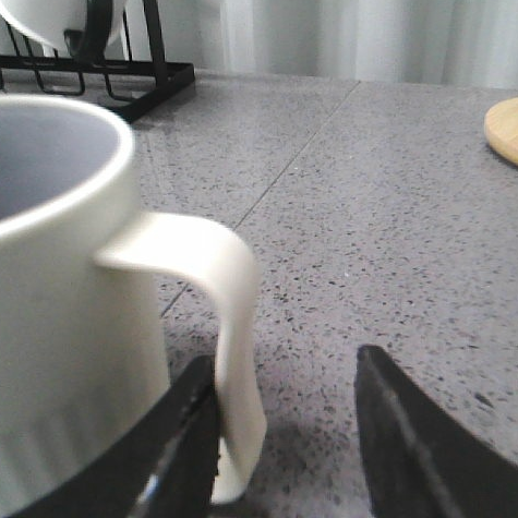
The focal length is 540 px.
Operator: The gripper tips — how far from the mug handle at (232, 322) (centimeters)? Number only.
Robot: 2.7
